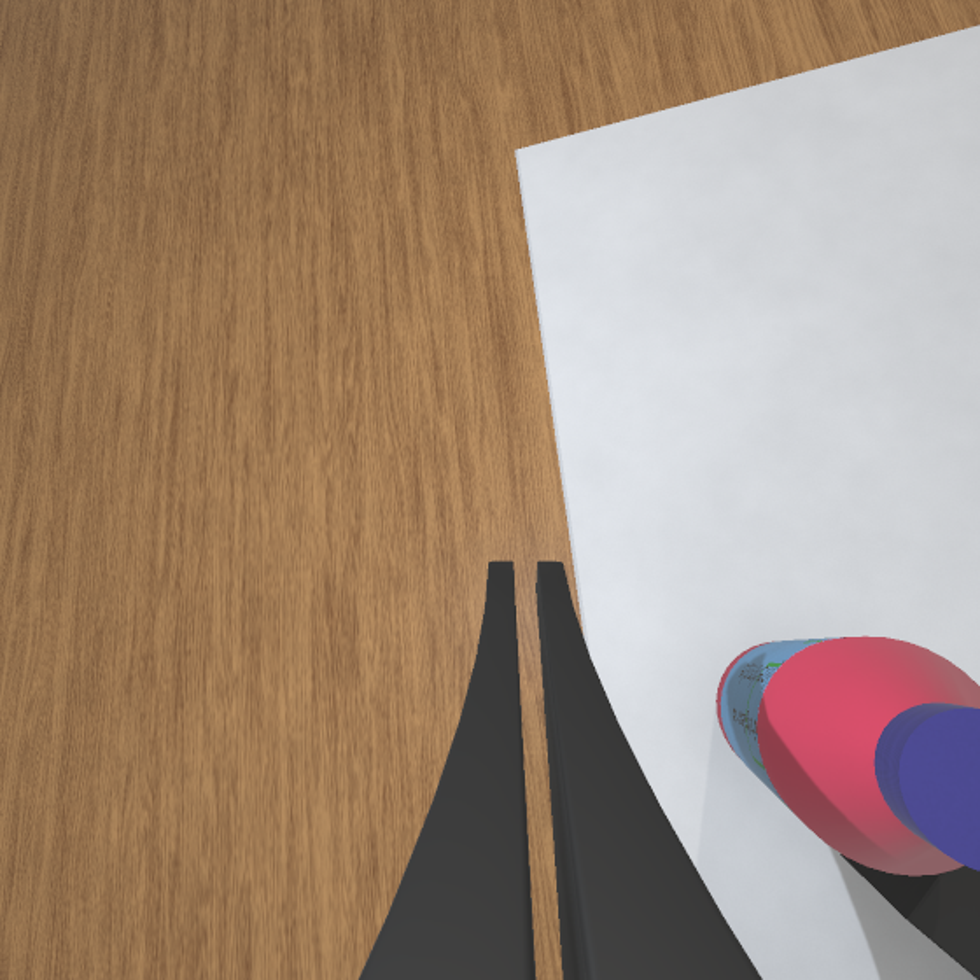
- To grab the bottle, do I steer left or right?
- Right.
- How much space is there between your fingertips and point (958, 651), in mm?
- 223 millimetres.
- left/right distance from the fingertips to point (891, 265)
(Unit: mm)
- 194 millimetres right.
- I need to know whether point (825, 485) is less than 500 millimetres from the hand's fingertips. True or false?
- True.
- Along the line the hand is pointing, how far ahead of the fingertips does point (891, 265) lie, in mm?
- 202 millimetres.
